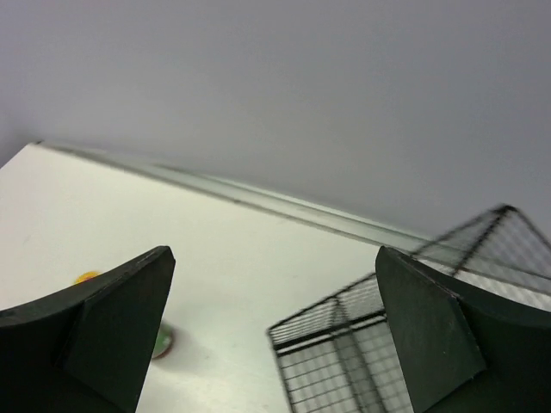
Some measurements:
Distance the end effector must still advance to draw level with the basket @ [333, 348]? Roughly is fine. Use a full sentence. Moving straight along its axis, the tool tip reaches the level of the basket @ [333, 348] after 7 cm.
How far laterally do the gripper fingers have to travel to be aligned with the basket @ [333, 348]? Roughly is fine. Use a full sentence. Laterally, the basket @ [333, 348] lies away from the gripper tips by 8 cm right.
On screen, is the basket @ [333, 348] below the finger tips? Yes.
